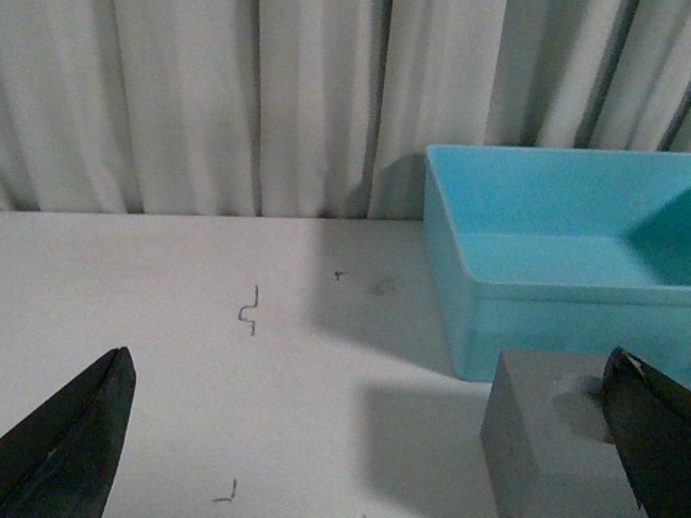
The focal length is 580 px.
Question: Is it the round-recess cube at pixel [558, 470] or the blue box at pixel [594, 256] that's farther from the camera?
Answer: the blue box

Question: Is it pixel [457, 25] or pixel [264, 164] that's farther from the camera?
Answer: pixel [264, 164]

Question: Quick one: depth of pixel [646, 2] (cm)? Round it. Don't use digits.
Answer: fifty-four centimetres

Question: In the actual world, the round-recess cube at pixel [558, 470] is how far from pixel [264, 164] (cm)? Round it. Don't use digits.
Answer: forty-two centimetres

